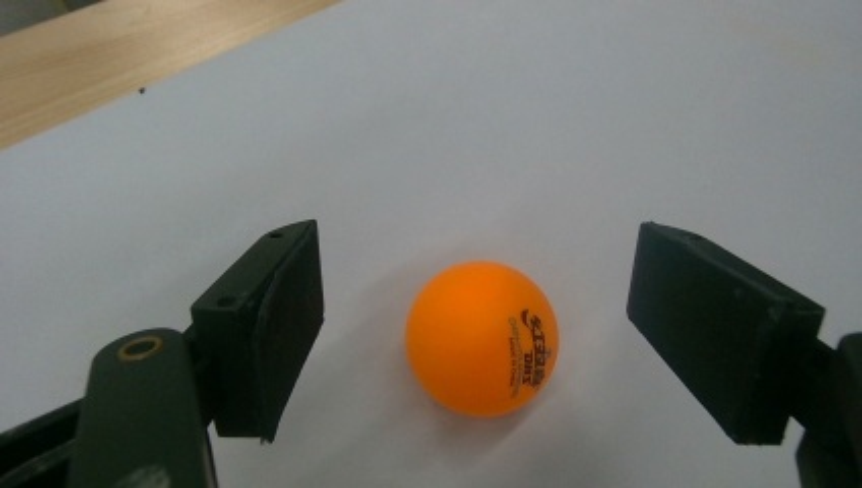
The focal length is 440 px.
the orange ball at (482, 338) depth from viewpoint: 10.3 cm.
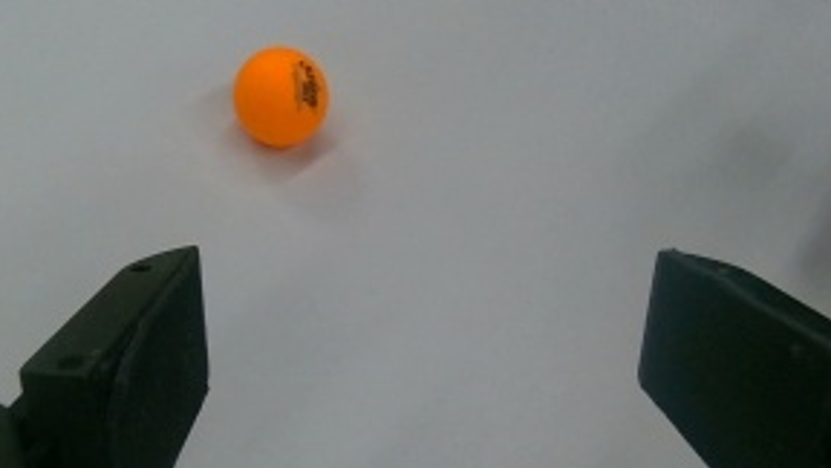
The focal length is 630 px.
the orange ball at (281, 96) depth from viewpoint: 24.9 cm.
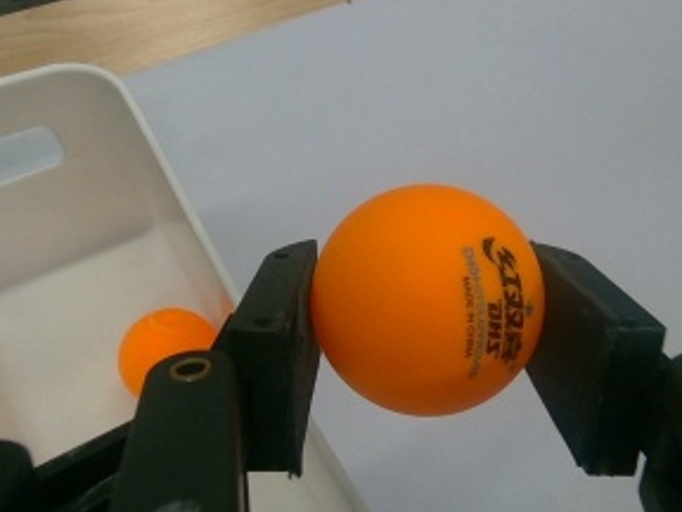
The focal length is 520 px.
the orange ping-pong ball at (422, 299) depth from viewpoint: 8.2 cm.
